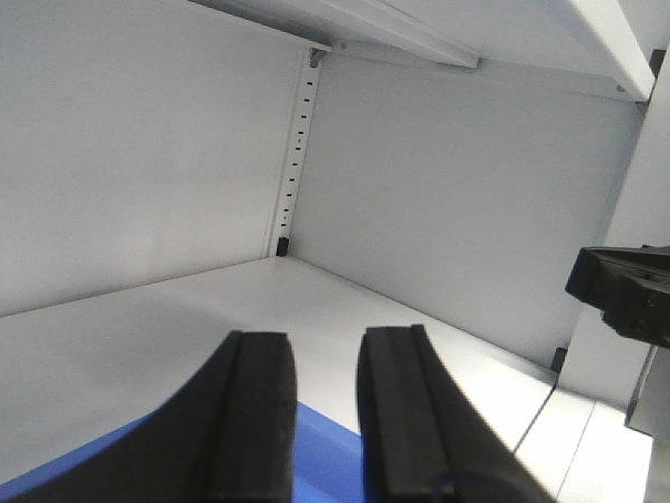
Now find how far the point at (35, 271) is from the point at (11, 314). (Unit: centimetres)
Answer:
Straight line: 3.8 centimetres.
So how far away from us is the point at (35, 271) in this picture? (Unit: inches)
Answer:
Close to 17.5 inches.
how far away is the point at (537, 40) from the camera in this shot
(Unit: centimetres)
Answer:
It's about 35.9 centimetres away.
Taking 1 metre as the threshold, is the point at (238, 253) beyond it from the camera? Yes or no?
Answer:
no
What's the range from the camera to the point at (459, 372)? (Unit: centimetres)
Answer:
Depth: 51.3 centimetres.
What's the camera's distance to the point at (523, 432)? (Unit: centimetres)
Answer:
I'd say 43.4 centimetres.
